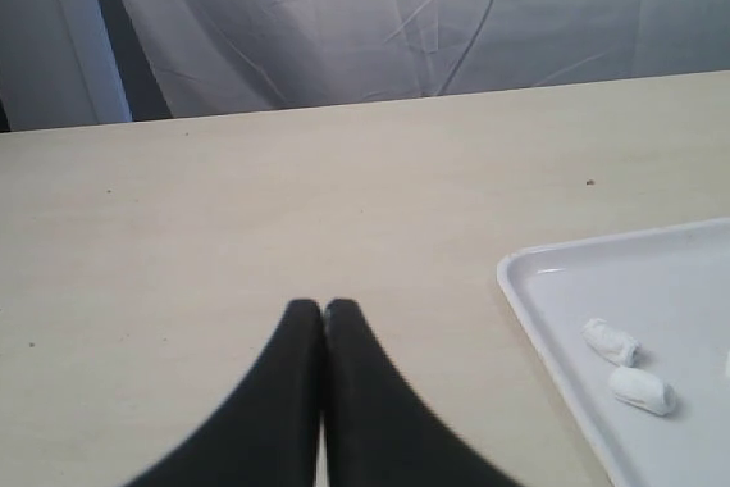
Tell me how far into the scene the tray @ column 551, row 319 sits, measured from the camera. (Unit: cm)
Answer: Approximately 37.1 cm.
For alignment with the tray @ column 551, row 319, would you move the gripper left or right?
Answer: Right, no doubt.
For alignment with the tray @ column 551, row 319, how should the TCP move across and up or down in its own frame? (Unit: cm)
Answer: It's 13.4 cm to the right and 13.7 cm down.
